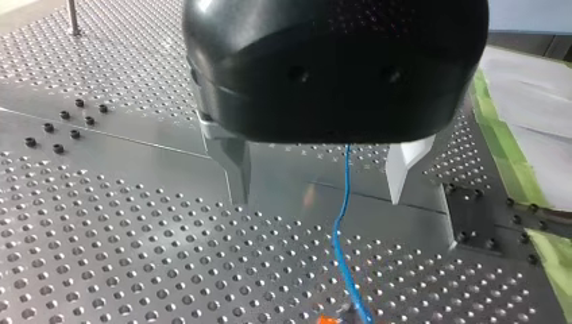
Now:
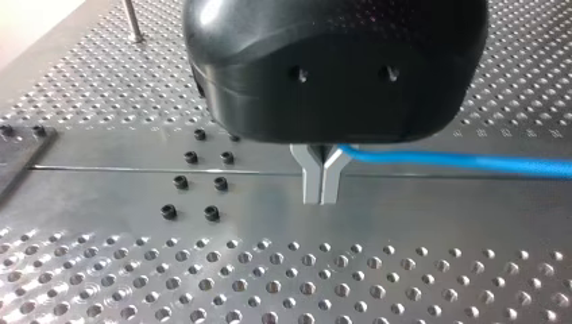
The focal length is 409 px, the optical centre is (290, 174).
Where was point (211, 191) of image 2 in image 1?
[66, 137]
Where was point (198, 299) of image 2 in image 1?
[23, 190]
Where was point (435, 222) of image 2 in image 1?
[200, 183]
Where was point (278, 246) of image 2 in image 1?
[91, 175]
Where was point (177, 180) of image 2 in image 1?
[46, 125]
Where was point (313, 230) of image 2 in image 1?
[120, 172]
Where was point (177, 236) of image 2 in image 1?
[28, 157]
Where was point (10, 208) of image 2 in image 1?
out of view
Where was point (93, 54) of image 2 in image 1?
[33, 34]
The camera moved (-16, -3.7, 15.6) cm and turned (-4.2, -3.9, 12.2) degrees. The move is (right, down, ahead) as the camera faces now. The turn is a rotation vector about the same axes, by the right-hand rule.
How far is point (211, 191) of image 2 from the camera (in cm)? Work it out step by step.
Match in image 1: (66, 137)
Lens distortion: small
With the camera's turn undone = (66, 137) rotated by (4.2, 3.9, -12.2) degrees = (94, 153)
Parallax in x = 94 - 211 = -117 px
Pixels from centre = 94 - 290 = -196 px
Depth = (focal length * move right - pixels from centre * move ahead) / parallax = (409 * (-16) - (-196) * 15.6) / (-117) = (-6544 - (-3057.6)) / (-117) = -3486.4 / (-117) = 29.8 cm
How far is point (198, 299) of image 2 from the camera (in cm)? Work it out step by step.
Match in image 1: (23, 190)
Lens distortion: small
With the camera's turn undone = (23, 190) rotated by (4.2, 3.9, -12.2) degrees = (68, 211)
Parallax in x = 68 - 198 = -130 px
Pixels from centre = 68 - 290 = -222 px
Depth = (focal length * move right - pixels from centre * move ahead) / parallax = (409 * (-16) - (-222) * 15.6) / (-130) = (-6544 - (-3463.2)) / (-130) = -3080.8 / (-130) = 23.7 cm
